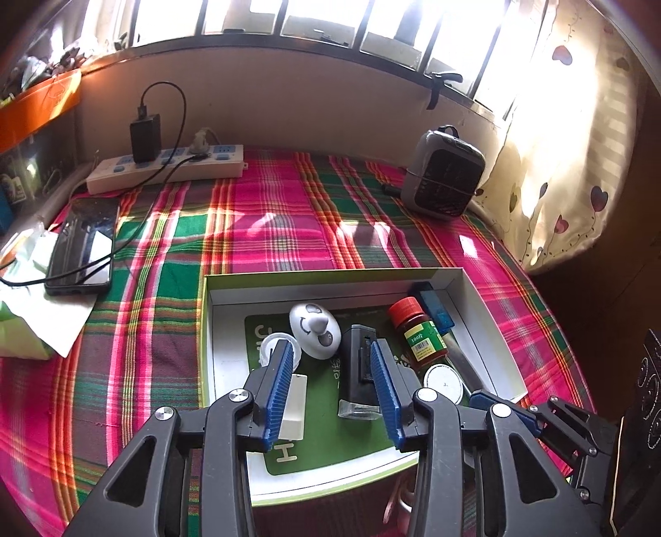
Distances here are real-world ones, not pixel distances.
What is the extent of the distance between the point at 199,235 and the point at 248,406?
210 millimetres

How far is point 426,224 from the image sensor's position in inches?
14.02

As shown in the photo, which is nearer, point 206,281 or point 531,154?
point 206,281

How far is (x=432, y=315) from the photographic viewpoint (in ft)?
0.711

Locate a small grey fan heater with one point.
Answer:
[444,181]

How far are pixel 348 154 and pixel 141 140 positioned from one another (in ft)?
1.246

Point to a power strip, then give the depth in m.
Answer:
[165, 169], 0.272 m

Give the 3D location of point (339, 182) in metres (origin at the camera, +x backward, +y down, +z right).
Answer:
(-0.382, -0.156, 0.016)

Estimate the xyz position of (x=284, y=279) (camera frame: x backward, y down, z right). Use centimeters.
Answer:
(-18.7, -0.1, -3.4)

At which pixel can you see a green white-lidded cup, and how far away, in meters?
(444, 381), 0.155 meters

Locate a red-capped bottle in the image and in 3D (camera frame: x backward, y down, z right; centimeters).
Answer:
[418, 333], at (-18.2, 4.0, 6.8)

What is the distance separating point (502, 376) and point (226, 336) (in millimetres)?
245

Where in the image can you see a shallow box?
[330,275]

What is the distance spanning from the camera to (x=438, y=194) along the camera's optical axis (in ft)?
1.125

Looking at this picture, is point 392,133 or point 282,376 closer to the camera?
point 282,376

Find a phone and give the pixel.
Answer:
[83, 248]

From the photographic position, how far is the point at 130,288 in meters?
0.175

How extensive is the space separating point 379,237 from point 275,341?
0.628 ft

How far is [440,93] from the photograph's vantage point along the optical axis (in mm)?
381

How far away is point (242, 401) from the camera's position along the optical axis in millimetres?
75

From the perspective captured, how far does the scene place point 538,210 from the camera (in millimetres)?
433

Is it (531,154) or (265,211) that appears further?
(531,154)

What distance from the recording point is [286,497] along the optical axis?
9.1 cm
